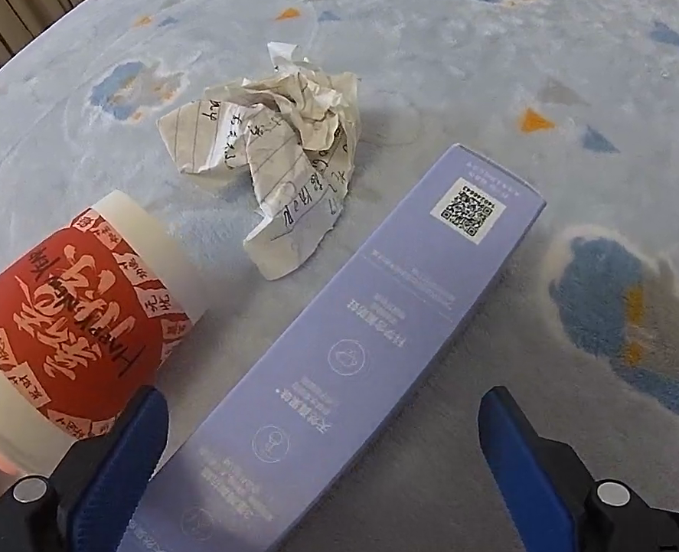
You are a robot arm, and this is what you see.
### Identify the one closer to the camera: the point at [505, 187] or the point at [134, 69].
point at [505, 187]

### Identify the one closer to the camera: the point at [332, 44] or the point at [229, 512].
point at [229, 512]

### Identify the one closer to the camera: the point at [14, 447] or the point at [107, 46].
point at [14, 447]

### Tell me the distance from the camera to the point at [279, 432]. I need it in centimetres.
9.8

